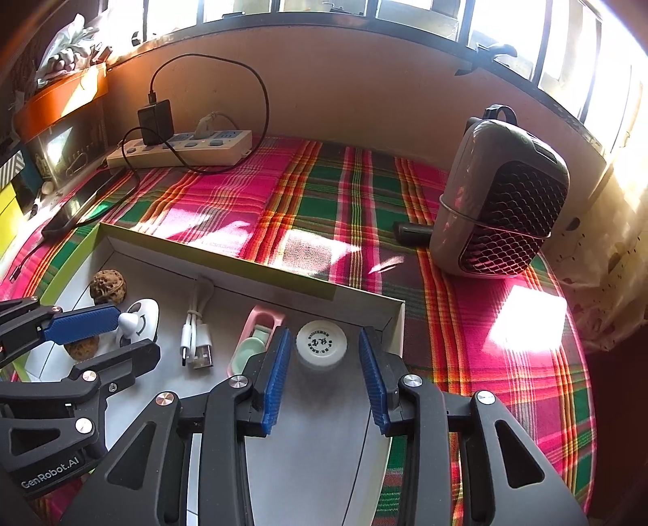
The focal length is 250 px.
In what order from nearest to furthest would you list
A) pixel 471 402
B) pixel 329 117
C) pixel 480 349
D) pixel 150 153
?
pixel 471 402 < pixel 480 349 < pixel 150 153 < pixel 329 117

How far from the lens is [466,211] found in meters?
0.146

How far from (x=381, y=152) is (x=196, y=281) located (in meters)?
0.335

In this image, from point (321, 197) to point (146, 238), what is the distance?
0.173 m

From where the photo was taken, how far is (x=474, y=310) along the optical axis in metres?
0.174

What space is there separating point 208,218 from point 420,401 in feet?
0.709

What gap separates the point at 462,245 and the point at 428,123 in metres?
0.260

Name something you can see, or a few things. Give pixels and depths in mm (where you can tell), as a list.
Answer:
- power strip (182, 149): 265 mm
- grey mesh-fronted speaker (502, 194)
- white round cap (321, 342): 125 mm

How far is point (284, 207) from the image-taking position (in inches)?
9.16

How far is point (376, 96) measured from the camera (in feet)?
0.966

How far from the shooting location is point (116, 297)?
127 mm

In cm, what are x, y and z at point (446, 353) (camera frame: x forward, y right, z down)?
(14.8, 8.4, 5.6)

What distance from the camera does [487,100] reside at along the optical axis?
245 millimetres

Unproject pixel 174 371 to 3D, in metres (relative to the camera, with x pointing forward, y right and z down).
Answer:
(0.120, -0.087, 0.059)

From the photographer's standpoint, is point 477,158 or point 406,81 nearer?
point 477,158

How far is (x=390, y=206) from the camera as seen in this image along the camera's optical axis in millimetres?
255

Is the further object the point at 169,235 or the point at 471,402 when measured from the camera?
the point at 169,235

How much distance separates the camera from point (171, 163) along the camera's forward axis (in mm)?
276
